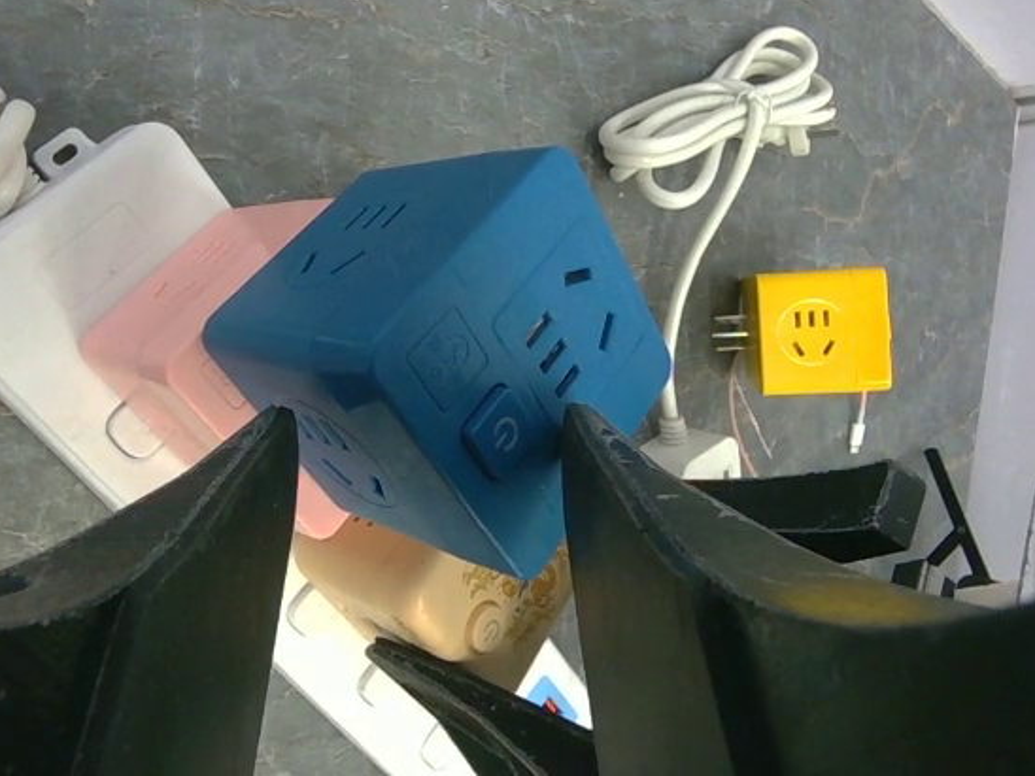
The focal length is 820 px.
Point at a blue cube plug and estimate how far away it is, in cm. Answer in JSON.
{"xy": [441, 318], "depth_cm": 12.9}
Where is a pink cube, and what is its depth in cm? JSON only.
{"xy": [146, 352], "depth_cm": 18.5}
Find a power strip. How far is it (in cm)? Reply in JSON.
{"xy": [17, 293], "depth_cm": 19.9}
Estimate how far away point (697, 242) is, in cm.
38.3
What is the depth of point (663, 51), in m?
0.394
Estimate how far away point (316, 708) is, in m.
0.294
